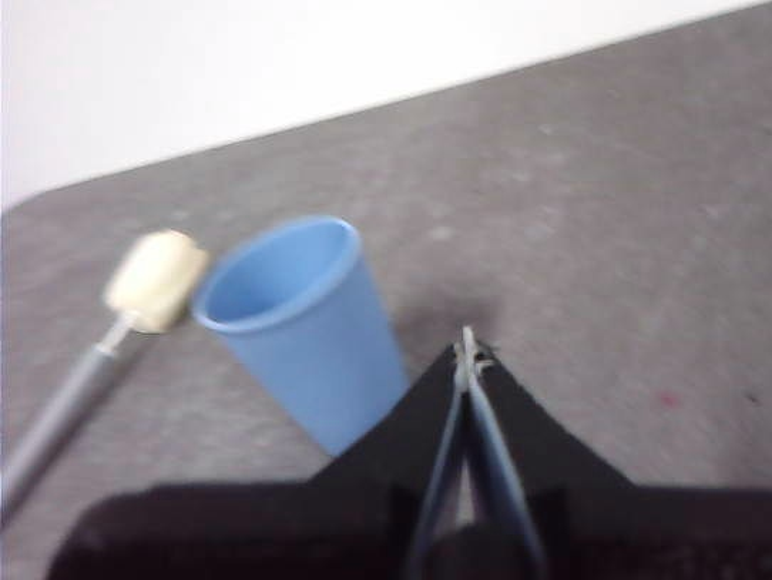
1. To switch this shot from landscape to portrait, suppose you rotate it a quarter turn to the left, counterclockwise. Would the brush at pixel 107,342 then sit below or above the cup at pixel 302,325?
Below.
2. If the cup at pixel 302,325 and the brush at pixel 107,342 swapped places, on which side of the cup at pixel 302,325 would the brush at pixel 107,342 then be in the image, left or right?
Right.
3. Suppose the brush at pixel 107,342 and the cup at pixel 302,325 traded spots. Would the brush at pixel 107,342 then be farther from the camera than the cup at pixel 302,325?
No.
